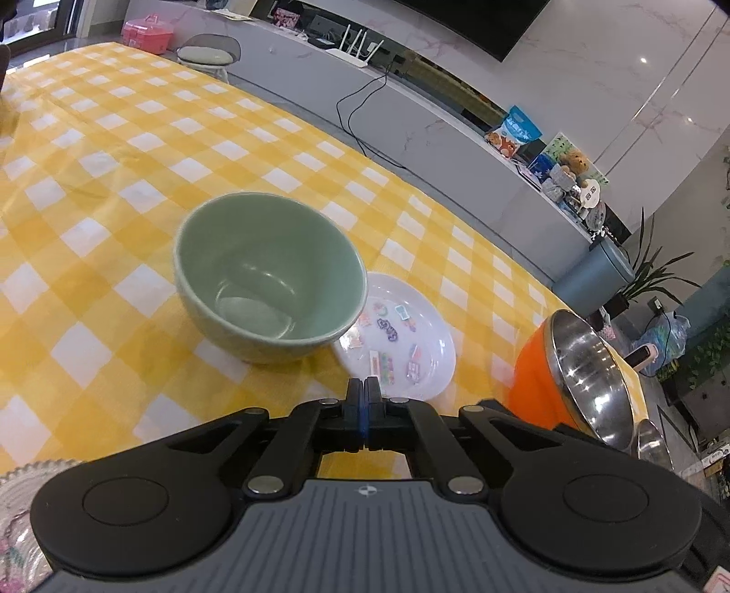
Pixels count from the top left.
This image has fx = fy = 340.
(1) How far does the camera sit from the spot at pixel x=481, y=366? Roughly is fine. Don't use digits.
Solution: twenty-six centimetres
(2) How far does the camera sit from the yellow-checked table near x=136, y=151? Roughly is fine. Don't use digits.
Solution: twenty-one centimetres
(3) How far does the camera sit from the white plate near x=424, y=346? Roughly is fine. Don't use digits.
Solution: twenty centimetres
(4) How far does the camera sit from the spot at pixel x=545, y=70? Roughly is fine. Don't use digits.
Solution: one hundred twelve centimetres
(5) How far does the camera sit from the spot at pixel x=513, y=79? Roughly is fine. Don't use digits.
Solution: one hundred twenty-two centimetres
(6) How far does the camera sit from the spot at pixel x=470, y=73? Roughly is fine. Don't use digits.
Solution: one hundred twenty-seven centimetres
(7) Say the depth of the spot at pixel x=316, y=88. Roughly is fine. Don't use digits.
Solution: one hundred thirty-one centimetres
